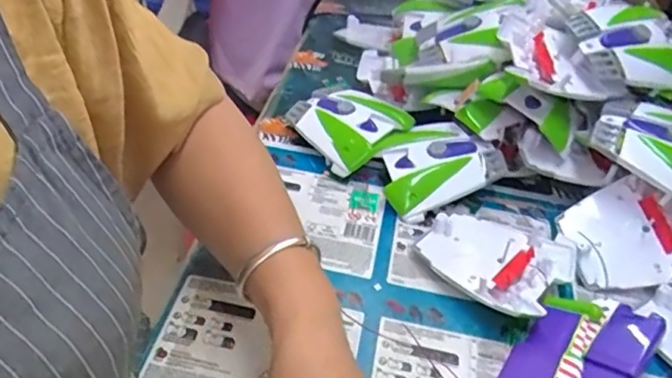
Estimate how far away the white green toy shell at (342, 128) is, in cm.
57.5
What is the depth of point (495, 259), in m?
0.457
